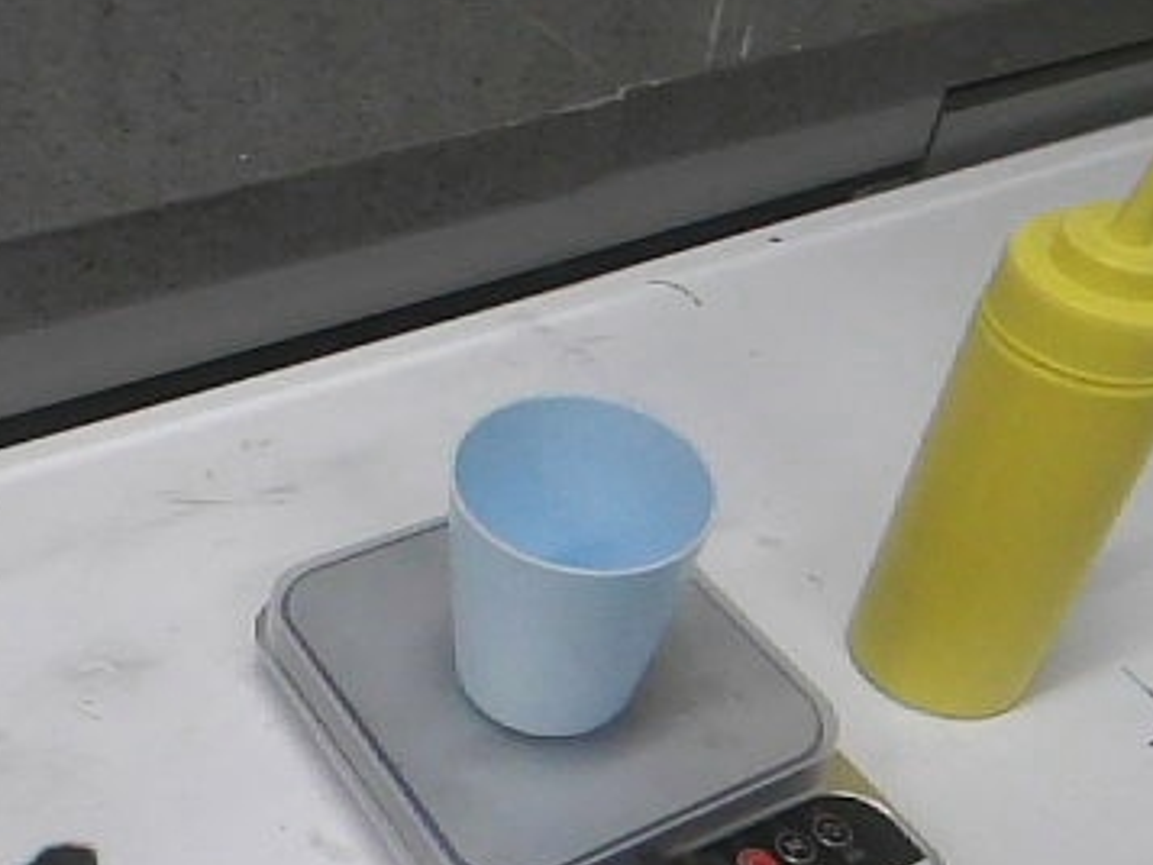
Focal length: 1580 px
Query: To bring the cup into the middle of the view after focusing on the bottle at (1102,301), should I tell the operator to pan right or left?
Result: left
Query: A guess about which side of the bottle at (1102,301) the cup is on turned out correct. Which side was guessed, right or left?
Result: left
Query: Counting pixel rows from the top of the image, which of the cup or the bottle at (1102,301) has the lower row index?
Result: the bottle
